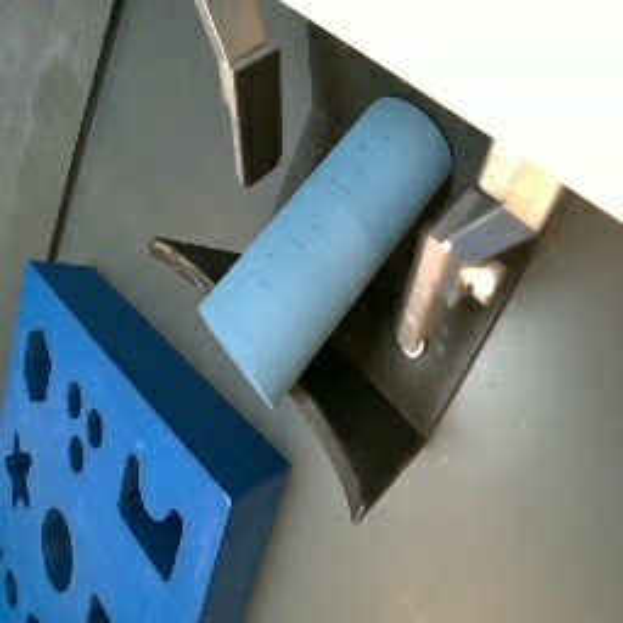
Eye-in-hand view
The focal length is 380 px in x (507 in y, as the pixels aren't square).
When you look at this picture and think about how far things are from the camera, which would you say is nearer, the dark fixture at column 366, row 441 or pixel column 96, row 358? dark fixture at column 366, row 441
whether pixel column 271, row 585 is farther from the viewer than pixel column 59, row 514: Nope
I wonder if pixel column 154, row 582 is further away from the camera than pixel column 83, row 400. Nope
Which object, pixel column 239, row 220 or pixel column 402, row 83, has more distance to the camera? pixel column 239, row 220
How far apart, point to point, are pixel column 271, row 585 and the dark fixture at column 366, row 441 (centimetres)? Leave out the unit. 12.7
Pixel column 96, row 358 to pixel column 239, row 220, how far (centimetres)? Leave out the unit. 10.9
